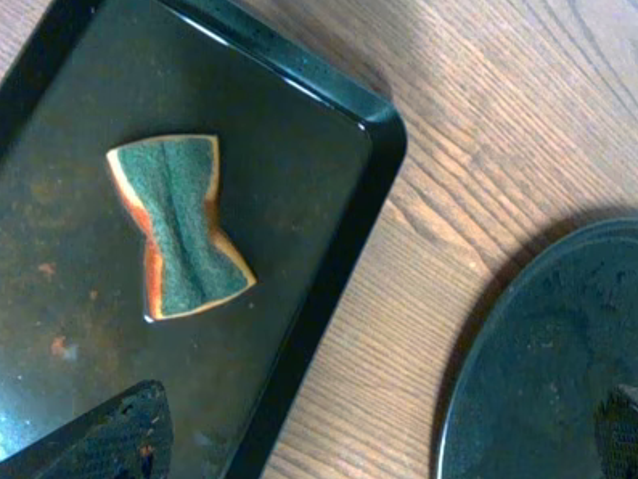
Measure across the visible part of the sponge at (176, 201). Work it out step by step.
Actual size: about 9.0 cm
Edge pixels: (160, 137), (204, 308)
Size in the image = sqrt((204 - 160)^2 + (308 - 137)^2) = 177 px
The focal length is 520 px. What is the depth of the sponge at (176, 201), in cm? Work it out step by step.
Distance from the camera = focal length * actual size / size in the image = 520 * 9.0 / 177 = 26.4 cm
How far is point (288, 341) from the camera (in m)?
0.312
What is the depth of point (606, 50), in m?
0.436
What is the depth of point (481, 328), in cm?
36.4
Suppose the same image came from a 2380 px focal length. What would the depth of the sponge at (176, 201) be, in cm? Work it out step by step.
Distance from the camera = focal length * actual size / size in the image = 2380 * 9.0 / 177 = 121.0 cm
